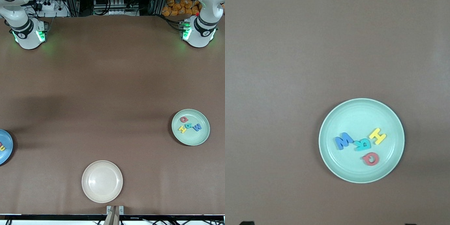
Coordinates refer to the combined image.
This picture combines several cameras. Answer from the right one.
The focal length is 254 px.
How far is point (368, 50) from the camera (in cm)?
58.8
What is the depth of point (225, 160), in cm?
61.0
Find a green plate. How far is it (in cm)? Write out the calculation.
Location: (361, 171)
Edges: (331, 110), (391, 171)
Apparent span = sqrt((391 - 331)^2 + (171 - 110)^2) = 86 px
Actual span ≈ 20.1 cm
Distance from the camera = focal length * actual span / apparent span = 254 * 20.1 / 86 = 59.4 cm
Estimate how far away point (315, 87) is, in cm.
59.4
